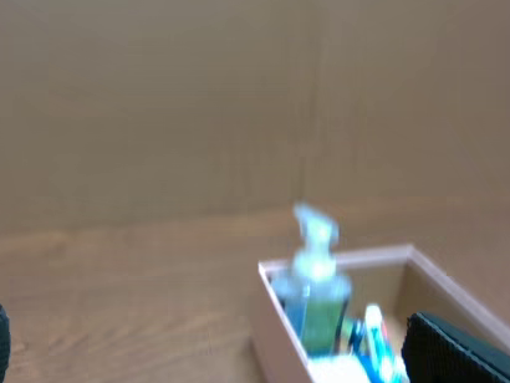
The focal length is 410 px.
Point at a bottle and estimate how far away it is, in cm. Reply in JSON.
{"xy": [311, 287], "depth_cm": 38.5}
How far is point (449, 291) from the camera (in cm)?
40.4
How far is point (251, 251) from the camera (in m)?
0.631
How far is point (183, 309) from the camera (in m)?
0.512
